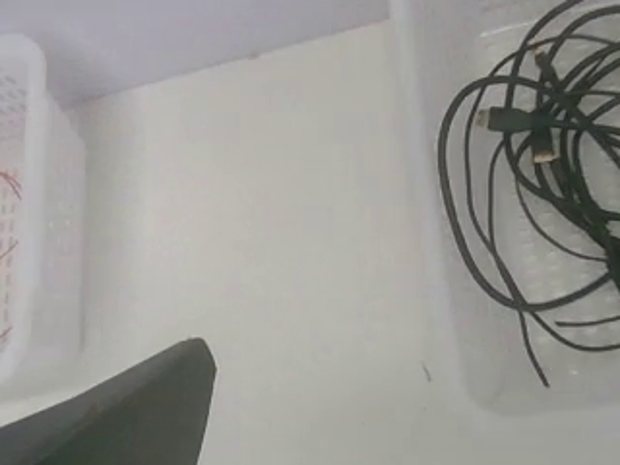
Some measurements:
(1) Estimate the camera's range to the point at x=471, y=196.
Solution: 20 inches.
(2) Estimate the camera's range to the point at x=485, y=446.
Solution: 19 inches.
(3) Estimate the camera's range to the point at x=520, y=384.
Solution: 19 inches.
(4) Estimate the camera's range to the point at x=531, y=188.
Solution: 20 inches.
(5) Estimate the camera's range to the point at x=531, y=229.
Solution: 20 inches.
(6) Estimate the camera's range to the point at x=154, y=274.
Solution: 24 inches.
